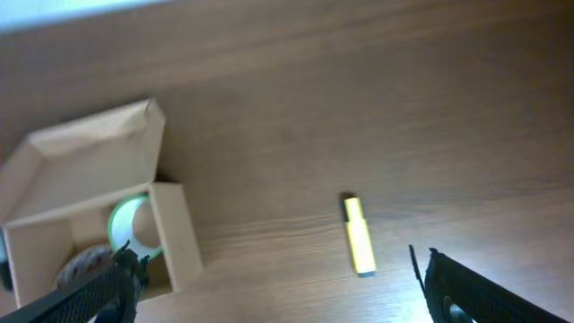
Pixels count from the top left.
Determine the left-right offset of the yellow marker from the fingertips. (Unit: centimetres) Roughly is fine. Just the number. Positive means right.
+10
